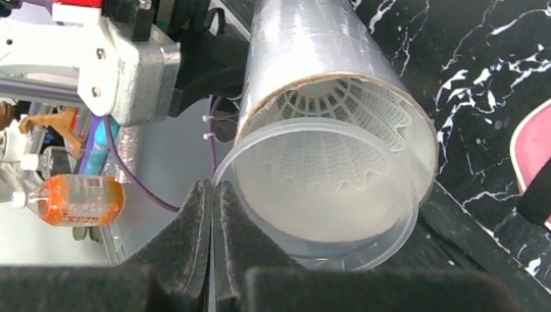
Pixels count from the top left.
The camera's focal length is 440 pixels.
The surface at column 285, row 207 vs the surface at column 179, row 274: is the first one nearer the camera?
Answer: no
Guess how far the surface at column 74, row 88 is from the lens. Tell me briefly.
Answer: Its depth is about 0.770 metres.
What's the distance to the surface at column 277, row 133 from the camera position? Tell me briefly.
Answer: I'd estimate 0.146 metres.
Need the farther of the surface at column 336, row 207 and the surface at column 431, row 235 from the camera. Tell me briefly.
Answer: I think the surface at column 431, row 235.
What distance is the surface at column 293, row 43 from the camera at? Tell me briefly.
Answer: Looks like 0.172 metres.
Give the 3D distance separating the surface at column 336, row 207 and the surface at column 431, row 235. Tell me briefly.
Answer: About 0.251 metres, straight-line.
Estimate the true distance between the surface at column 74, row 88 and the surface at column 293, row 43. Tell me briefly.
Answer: Approximately 0.712 metres.
